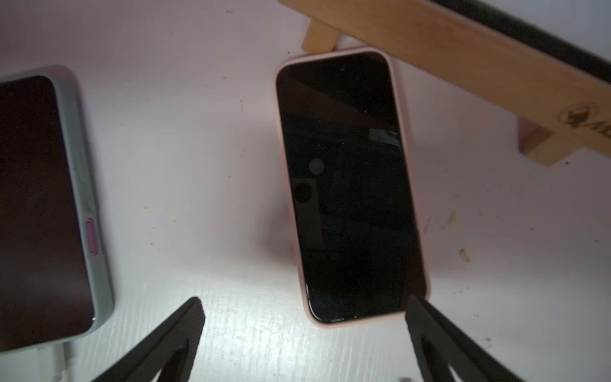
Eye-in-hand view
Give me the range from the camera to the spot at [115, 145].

roughly 0.142 m

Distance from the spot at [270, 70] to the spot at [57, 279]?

roughly 0.181 m

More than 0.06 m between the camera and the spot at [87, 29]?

yes

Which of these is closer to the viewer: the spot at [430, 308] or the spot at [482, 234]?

the spot at [430, 308]

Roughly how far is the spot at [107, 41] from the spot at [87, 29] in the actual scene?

roughly 0.016 m

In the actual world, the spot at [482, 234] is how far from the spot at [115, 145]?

roughly 0.248 m

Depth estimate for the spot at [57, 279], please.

roughly 0.131 m

